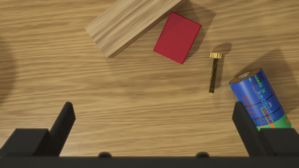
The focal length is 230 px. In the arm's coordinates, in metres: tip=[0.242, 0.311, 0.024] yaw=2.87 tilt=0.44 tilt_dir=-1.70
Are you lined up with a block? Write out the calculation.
Block: pixel (177, 38)
Going straight down, the gripper lands at: (160, 86)
Error right in the image ≈ 0.016 m
Error up in the image ≈ 0.049 m
Image right, in the arm's axes = (cos(yaw), sin(yaw)) = (cos(2.87), sin(2.87)) = (-0.963, 0.268)
Image up, in the arm's axes = (-sin(yaw), cos(yaw)) = (-0.268, -0.963)
Move = error right * image right + error up * image up = 0.016 * (-0.963, 0.268) + 0.049 * (-0.268, -0.963) = (-0.029, -0.043) m
Goal = tip + move = (0.242, 0.311) + (-0.029, -0.043) = (0.213, 0.268) m
Distance to move = sqrt((-0.029)^2 + (-0.043)^2) = 0.052 m
Lined up (within 0.02 m)? 0.052 >= 0.02, so no
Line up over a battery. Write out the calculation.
Battery: pixel (259, 99)
Going straight down, the gripper lands at: (160, 86)
Error right in the image ≈ 0.090 m
Error up in the image ≈ -0.007 m
Image right, in the arm's axes = (cos(yaw), sin(yaw)) = (cos(2.87), sin(2.87)) = (-0.963, 0.268)
Image up, in the arm's axes = (-sin(yaw), cos(yaw)) = (-0.268, -0.963)
Move = error right * image right + error up * image up = 0.090 * (-0.963, 0.268) + (-0.007) * (-0.268, -0.963) = (-0.085, 0.031) m
Goal = tip + move = (0.242, 0.311) + (-0.085, 0.031) = (0.157, 0.342) m
Distance to move = sqrt((-0.085)^2 + 0.031^2) = 0.090 m
Lined up before moving (within 0.02 m)? 0.090 >= 0.02, so no
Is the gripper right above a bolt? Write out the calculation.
Bolt: pixel (214, 69)
Going straight down, the gripper lands at: (160, 86)
Error right in the image ≈ 0.054 m
Error up in the image ≈ 0.018 m
Image right, in the arm's axes = (cos(yaw), sin(yaw)) = (cos(2.87), sin(2.87)) = (-0.963, 0.268)
Image up, in the arm's axes = (-sin(yaw), cos(yaw)) = (-0.268, -0.963)
Move = error right * image right + error up * image up = 0.054 * (-0.963, 0.268) + 0.018 * (-0.268, -0.963) = (-0.057, -0.003) m
Goal = tip + move = (0.242, 0.311) + (-0.057, -0.003) = (0.185, 0.308) m
Distance to move = sqrt((-0.057)^2 + (-0.003)^2) = 0.057 m
Lined up (within 0.02 m)? 0.057 >= 0.02, so no
